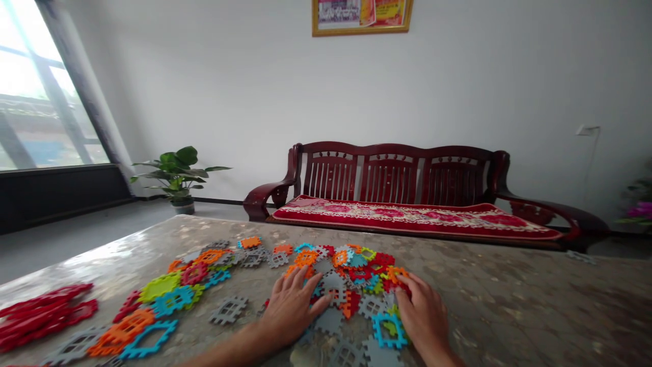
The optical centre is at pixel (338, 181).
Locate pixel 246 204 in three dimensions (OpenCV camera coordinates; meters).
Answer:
(-0.525, 0.172, 0.918)

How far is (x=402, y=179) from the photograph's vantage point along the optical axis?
4.463 ft

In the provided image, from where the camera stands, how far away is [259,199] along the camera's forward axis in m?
0.92

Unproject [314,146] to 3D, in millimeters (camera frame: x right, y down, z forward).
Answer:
(-210, -401, 1410)

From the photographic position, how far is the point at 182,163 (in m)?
1.60

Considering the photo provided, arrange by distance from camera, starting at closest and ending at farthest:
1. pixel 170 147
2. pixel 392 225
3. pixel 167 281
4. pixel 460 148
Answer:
pixel 167 281 < pixel 392 225 < pixel 460 148 < pixel 170 147

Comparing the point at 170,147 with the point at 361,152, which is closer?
the point at 361,152

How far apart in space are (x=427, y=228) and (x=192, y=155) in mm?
2059

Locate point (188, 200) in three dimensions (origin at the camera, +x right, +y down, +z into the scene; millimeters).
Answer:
(-1592, 266, 1697)

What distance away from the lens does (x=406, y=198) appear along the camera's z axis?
137.3 cm

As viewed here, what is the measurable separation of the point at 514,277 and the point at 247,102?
2.05 metres

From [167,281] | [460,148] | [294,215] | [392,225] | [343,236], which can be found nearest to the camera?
[167,281]

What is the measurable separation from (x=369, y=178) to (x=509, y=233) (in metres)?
0.92

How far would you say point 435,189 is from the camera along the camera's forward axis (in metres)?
1.35

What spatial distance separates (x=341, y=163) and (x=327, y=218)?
2.207 ft

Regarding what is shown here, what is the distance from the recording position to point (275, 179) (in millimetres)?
1583

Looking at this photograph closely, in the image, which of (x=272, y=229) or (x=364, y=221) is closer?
(x=272, y=229)

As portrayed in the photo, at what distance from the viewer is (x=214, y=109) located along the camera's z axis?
1.43 meters

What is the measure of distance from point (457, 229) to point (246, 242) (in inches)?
39.77

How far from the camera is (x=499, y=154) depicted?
1.23m

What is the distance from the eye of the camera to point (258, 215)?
930 mm

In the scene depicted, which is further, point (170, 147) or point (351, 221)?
point (170, 147)

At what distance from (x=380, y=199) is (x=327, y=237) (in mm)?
899
